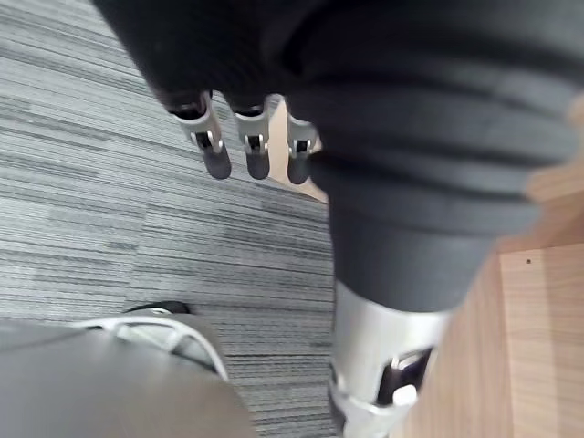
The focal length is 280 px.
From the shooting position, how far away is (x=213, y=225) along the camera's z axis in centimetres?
56.6

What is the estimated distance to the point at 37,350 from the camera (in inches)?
4.81

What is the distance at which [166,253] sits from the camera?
20.64 inches

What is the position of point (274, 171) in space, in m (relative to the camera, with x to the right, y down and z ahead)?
(-0.049, -0.107, 0.533)

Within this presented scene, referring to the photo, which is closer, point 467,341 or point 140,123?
point 140,123

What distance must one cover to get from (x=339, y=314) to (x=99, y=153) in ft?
1.968

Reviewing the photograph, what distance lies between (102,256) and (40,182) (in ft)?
0.532

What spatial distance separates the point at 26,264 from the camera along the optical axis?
1.444ft

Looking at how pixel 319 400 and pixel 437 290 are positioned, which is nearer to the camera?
pixel 437 290

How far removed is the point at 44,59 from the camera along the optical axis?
1.665 feet

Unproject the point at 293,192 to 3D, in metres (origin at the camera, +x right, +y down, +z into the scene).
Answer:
(-0.015, -0.081, 0.650)

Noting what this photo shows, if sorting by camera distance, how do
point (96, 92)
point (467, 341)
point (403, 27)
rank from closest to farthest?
point (403, 27)
point (96, 92)
point (467, 341)

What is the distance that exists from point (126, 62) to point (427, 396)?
0.957 metres

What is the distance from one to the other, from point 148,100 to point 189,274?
0.365m

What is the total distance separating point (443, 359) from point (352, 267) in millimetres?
734

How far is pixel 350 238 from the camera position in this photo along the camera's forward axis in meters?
0.059

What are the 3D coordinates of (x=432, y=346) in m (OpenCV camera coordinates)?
(0.034, 0.031, 0.070)

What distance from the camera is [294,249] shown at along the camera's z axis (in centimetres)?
62.4

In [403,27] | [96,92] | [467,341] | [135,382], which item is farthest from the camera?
[467,341]

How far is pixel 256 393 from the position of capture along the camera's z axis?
53.7 centimetres

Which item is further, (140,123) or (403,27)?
(140,123)

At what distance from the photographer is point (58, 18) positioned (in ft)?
1.741

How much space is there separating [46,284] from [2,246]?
8.8cm
